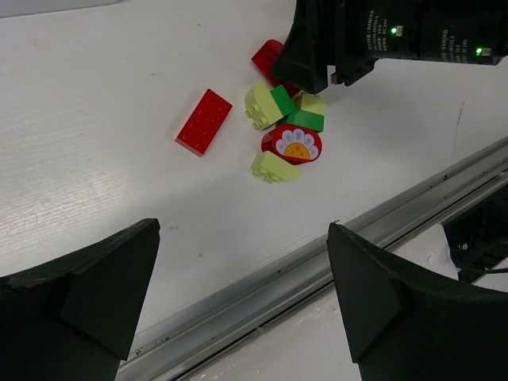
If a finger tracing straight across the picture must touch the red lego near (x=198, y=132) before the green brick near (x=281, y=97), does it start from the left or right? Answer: Left.
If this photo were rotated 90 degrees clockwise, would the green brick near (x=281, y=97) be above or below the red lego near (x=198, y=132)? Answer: Below.
